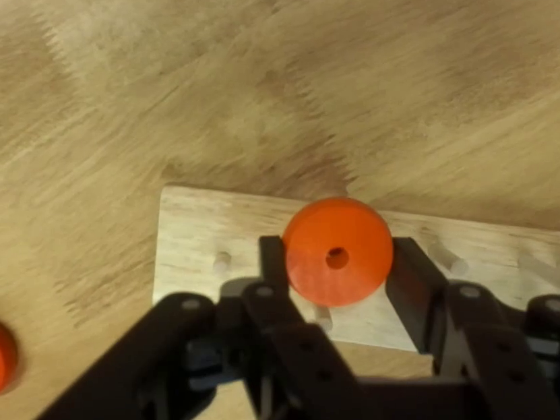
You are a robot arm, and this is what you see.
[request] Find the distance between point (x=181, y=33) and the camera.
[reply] 19.4 centimeters
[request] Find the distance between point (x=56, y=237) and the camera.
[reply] 20.5 centimeters
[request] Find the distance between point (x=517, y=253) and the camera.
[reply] 20.3 centimeters
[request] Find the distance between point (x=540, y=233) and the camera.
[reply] 20.2 centimeters
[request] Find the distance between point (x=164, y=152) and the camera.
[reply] 19.9 centimeters
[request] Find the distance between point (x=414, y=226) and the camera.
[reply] 20.2 centimeters
